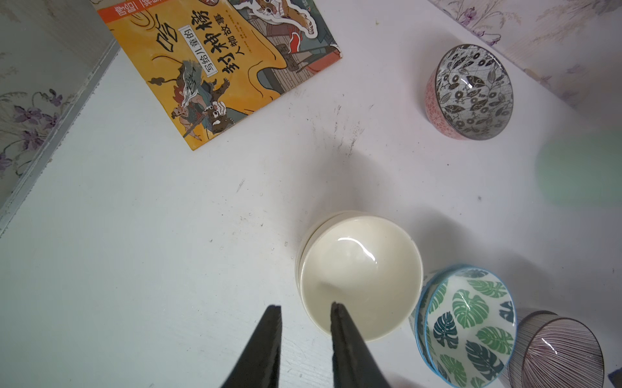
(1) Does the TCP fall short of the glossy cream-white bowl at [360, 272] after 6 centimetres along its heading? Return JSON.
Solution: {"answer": true}
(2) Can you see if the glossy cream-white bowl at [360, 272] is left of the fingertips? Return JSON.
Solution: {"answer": false}
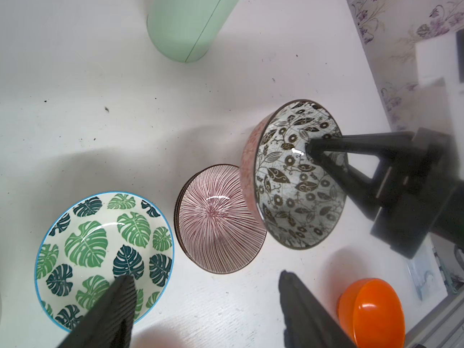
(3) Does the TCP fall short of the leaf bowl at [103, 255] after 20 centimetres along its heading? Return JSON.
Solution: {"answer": false}
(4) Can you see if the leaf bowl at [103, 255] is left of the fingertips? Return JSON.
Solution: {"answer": true}
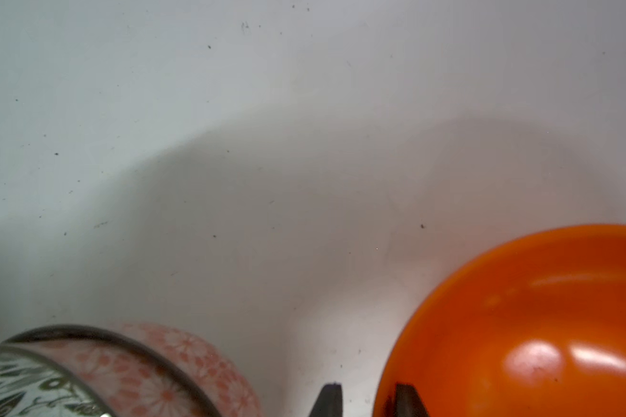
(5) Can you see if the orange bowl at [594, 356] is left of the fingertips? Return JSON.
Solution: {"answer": false}
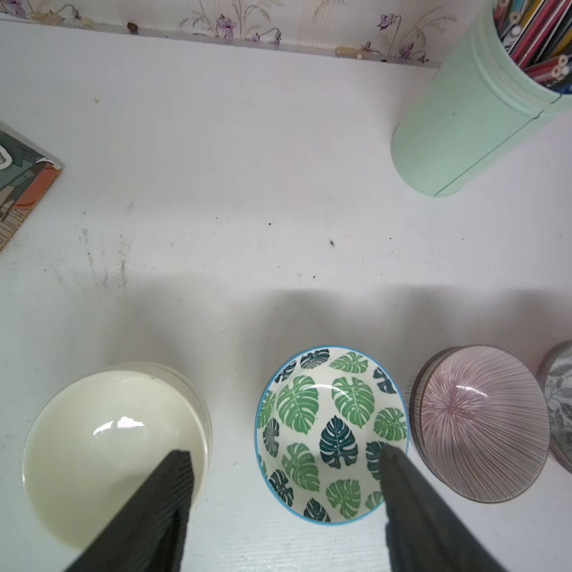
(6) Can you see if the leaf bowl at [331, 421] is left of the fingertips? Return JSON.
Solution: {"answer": false}
